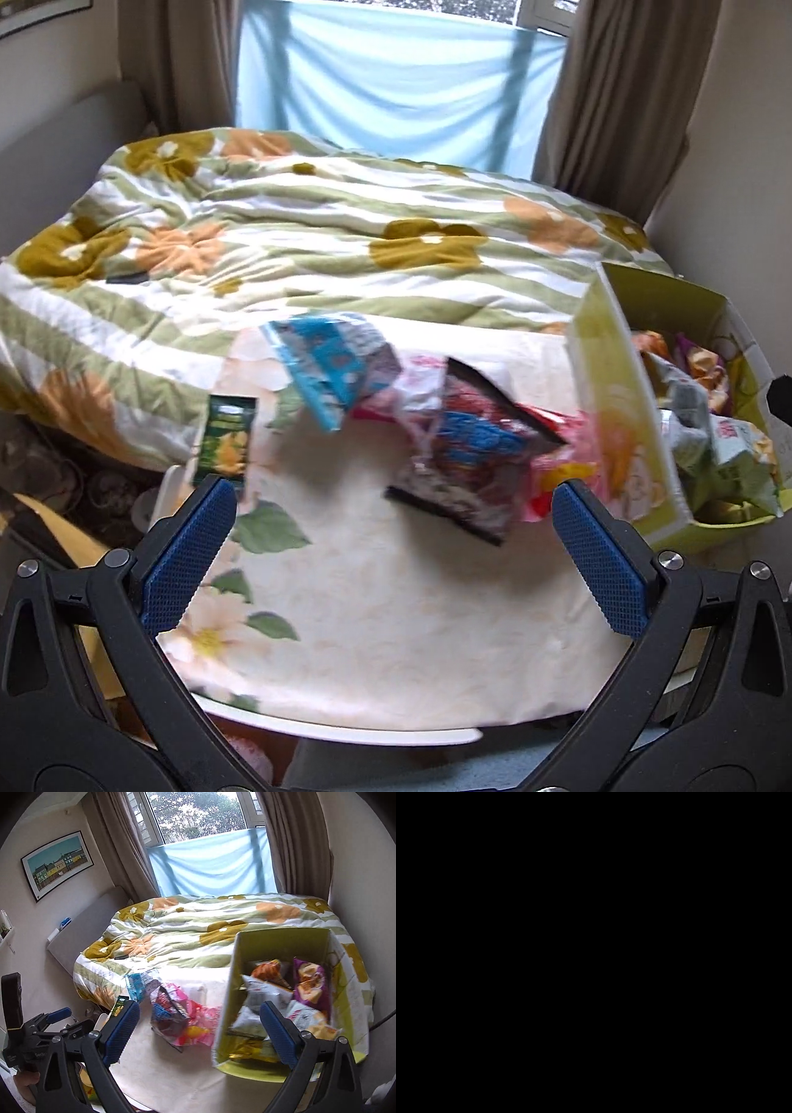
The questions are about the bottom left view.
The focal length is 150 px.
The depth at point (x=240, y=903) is 99.4cm.
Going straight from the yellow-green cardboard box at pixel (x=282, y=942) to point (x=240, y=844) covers 126.2cm.
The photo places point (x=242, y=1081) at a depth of 22.1cm.
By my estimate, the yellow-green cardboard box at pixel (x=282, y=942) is 33.3cm from the camera.
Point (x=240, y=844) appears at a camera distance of 105.2cm.
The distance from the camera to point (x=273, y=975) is 28.7cm.
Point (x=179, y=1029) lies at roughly 29.8cm from the camera.
